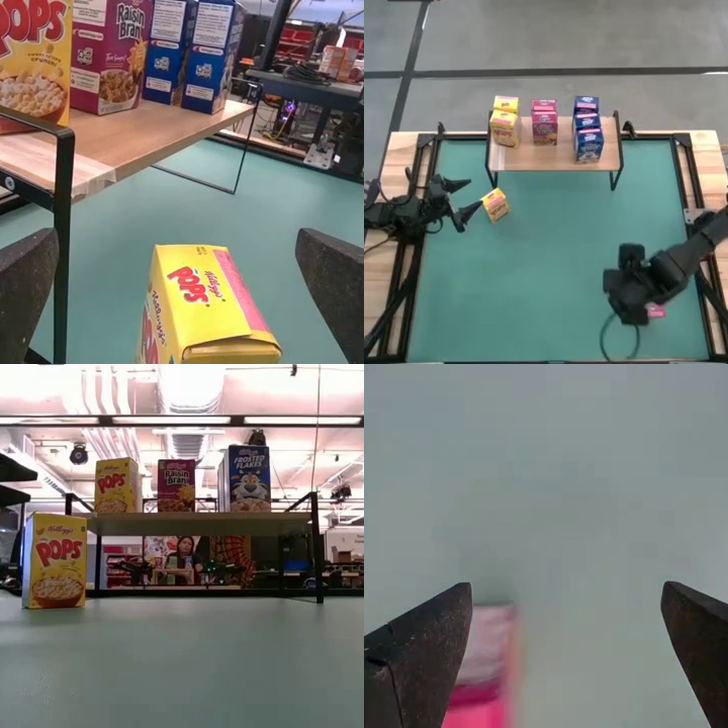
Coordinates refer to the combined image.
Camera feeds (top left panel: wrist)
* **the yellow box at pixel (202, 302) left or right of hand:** right
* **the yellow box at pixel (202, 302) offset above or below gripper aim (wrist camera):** down by 0.042 m
